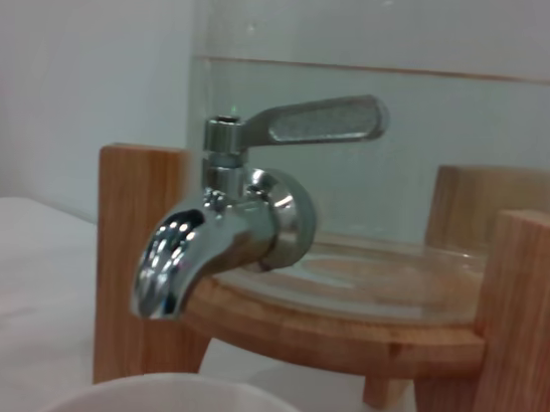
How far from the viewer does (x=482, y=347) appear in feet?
0.614

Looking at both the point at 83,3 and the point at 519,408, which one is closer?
the point at 519,408

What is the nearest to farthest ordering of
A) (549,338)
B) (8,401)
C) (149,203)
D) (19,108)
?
1. (549,338)
2. (149,203)
3. (8,401)
4. (19,108)

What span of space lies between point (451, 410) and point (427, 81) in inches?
4.20

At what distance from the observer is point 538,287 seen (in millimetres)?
172

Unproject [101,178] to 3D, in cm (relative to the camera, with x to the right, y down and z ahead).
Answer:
(-7.1, -1.1, 25.0)

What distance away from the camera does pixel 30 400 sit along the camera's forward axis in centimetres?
31.6

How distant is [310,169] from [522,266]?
0.068 m

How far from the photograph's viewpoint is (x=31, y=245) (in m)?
0.572

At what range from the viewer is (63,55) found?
64.3 cm

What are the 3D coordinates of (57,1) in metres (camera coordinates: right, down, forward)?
(-0.224, -0.211, 0.637)

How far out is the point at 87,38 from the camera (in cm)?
61.0

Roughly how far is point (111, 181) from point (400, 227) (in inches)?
4.80

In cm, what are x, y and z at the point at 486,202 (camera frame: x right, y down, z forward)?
(6.7, -0.1, 19.5)

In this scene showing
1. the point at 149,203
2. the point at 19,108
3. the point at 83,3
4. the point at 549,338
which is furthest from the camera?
the point at 19,108

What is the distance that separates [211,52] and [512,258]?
0.116 meters

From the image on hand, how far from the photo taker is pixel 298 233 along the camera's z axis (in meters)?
0.189

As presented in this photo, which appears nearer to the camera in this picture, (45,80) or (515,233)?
(515,233)

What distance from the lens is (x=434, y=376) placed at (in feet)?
0.610

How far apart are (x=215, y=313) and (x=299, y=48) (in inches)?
3.48

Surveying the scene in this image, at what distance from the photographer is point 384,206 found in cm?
19.1

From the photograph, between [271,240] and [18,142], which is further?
[18,142]
